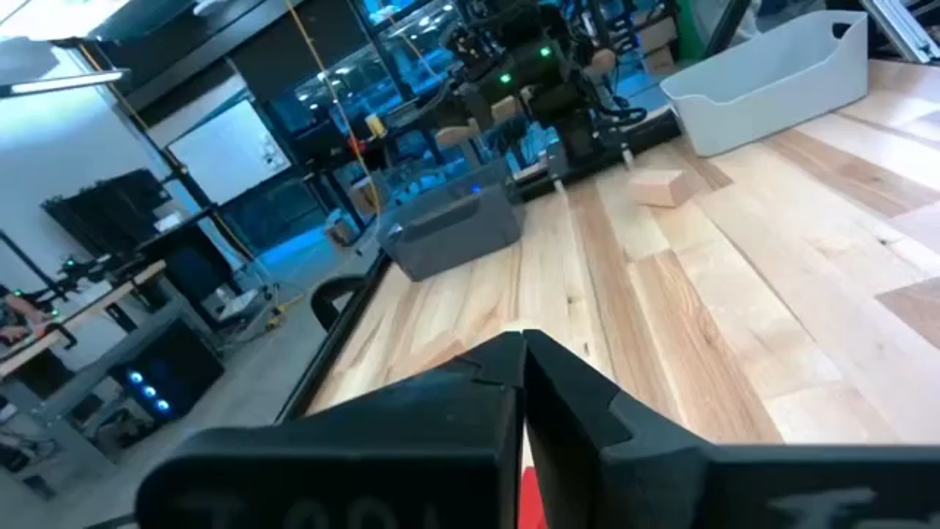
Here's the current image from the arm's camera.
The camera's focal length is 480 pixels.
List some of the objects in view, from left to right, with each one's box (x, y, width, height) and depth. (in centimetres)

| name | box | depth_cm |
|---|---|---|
| black monitor | [43, 169, 127, 88] | 372.6 |
| black computer tower | [112, 319, 111, 103] | 319.0 |
| whiteboard | [169, 100, 122, 103] | 443.7 |
| gray plastic bin | [377, 159, 147, 122] | 62.6 |
| wooden block | [629, 169, 66, 38] | 52.9 |
| white plastic basket | [661, 10, 207, 146] | 59.3 |

